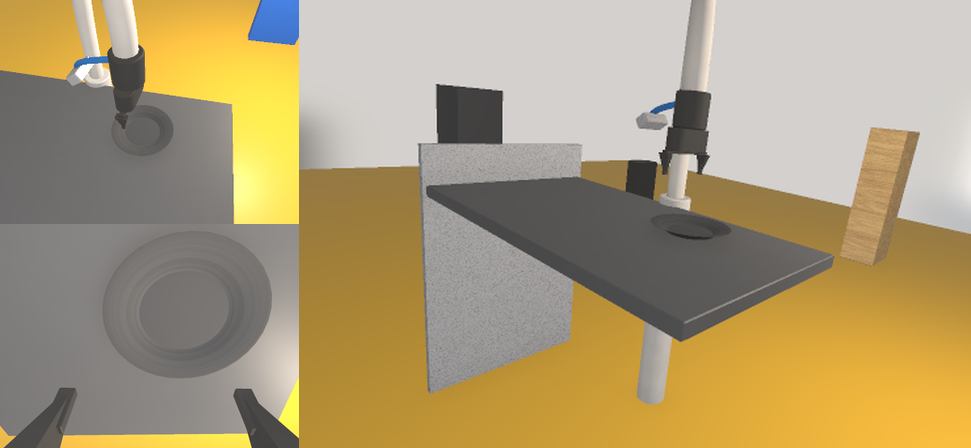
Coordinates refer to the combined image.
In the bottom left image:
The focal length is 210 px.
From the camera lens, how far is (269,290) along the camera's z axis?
0.680 feet

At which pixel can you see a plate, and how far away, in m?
[187,304], 0.234 m

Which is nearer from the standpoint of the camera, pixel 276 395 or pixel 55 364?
pixel 55 364

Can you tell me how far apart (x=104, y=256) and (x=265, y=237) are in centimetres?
15.3

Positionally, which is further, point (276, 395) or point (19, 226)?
point (276, 395)

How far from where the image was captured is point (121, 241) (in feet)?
0.67

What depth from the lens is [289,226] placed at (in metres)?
0.19

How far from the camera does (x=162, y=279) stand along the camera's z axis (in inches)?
8.61

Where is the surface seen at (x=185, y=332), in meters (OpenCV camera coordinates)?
(0.044, -0.005, 0.255)

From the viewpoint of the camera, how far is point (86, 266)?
0.22 metres

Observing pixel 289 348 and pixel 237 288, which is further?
pixel 289 348

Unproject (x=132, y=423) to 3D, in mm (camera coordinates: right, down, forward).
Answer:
(-30, 155, 376)

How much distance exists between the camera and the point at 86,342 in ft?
0.90

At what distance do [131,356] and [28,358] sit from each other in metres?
0.15

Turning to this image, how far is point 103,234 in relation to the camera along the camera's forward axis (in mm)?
200

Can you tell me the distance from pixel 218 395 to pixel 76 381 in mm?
218

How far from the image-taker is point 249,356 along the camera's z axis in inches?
10.99

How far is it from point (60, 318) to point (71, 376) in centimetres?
10.0
